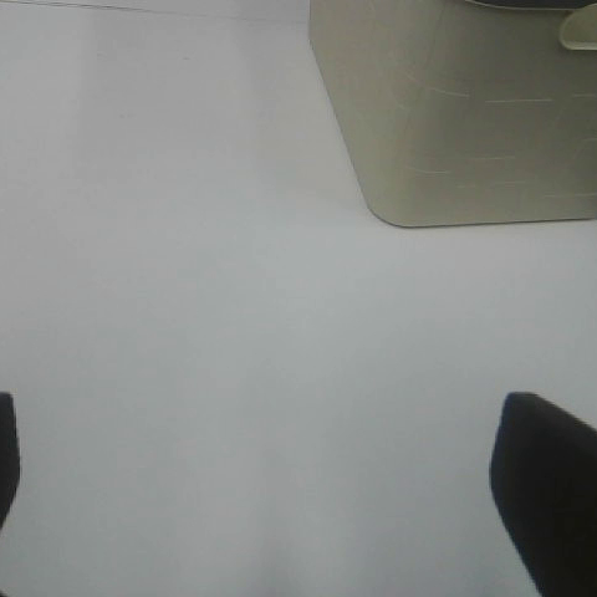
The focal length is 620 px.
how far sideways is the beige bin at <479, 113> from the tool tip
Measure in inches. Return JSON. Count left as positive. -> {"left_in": -5.9}
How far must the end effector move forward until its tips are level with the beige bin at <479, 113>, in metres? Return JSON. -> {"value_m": 0.309}
